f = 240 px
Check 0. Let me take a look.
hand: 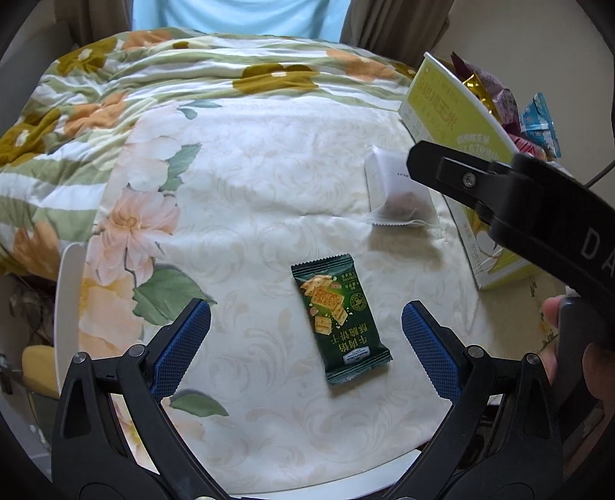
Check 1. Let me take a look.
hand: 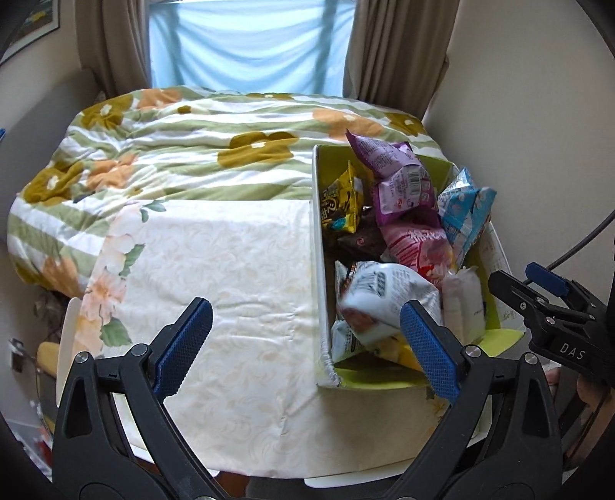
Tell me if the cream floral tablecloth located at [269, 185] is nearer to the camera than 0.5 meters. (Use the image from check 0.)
Yes.
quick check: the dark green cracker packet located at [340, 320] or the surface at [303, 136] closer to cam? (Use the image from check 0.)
Should be the dark green cracker packet located at [340, 320].
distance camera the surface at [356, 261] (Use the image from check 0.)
Roughly 0.225 meters.
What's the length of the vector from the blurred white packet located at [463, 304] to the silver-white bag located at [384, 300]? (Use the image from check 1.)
0.128 meters or so.
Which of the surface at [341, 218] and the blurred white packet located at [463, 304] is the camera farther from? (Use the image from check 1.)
the surface at [341, 218]
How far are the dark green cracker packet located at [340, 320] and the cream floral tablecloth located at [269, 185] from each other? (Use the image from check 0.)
My estimate is 0.153 meters.
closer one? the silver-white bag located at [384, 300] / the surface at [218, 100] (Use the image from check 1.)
The silver-white bag located at [384, 300].
